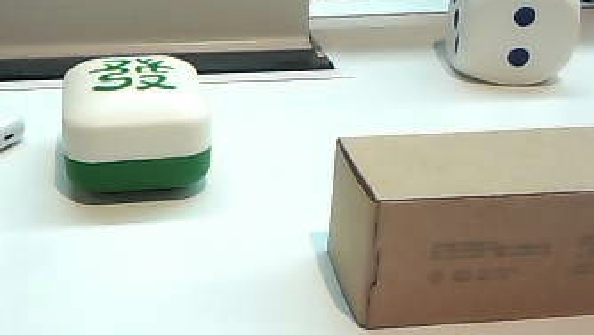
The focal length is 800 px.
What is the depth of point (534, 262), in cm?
36.5
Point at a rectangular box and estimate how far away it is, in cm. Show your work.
Position in the image: (587, 220)
Endpoints: (531, 131), (540, 316)
Size in the image = sqrt((540 - 531)^2 + (316 - 131)^2) = 185 px
Real size ≈ 8.8 cm
Distance = focal length * real size / size in the image = 800 * 8.8 / 185 = 38.1 cm
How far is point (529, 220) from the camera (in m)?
0.356
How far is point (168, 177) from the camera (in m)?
0.467
